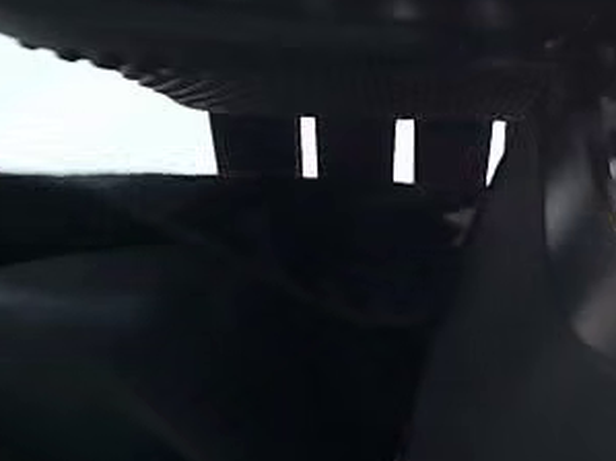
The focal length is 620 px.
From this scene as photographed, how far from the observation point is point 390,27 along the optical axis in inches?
2.44

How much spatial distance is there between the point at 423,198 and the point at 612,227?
0.229 ft

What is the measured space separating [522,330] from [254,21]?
45 millimetres

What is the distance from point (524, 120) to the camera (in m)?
0.079

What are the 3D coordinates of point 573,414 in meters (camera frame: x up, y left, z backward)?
(-0.020, -0.028, -0.063)

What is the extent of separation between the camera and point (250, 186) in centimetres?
13.5

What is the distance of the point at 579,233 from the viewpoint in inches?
2.31

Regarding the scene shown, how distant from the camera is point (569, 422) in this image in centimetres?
6.4

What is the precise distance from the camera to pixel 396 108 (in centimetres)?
9.0

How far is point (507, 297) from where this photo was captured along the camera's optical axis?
0.069 meters

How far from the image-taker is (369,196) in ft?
0.410

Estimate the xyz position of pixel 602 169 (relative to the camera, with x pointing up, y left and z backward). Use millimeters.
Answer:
(6, -31, -62)

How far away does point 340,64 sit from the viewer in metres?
0.076

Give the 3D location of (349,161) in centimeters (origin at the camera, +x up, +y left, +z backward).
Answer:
(1.4, -0.8, -12.6)
